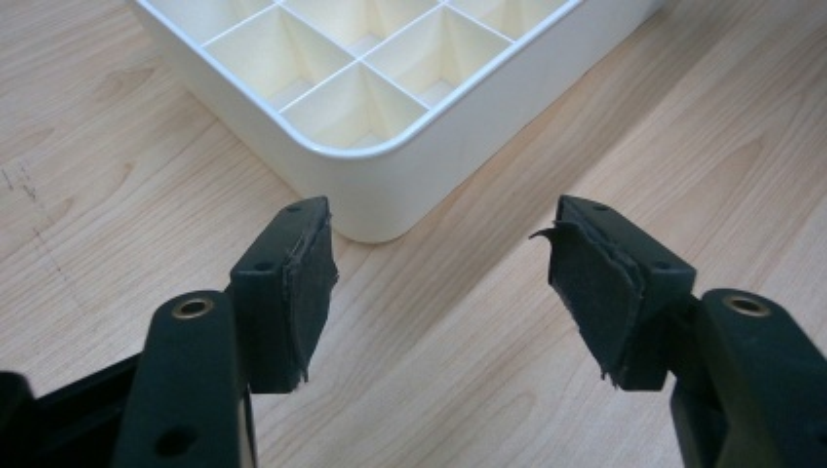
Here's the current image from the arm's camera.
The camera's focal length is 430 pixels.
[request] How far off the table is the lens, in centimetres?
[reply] approximately 18.4 cm
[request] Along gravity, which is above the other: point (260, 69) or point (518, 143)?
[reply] point (260, 69)
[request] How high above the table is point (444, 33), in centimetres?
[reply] approximately 3.8 cm
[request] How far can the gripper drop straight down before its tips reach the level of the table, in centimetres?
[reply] approximately 9.1 cm
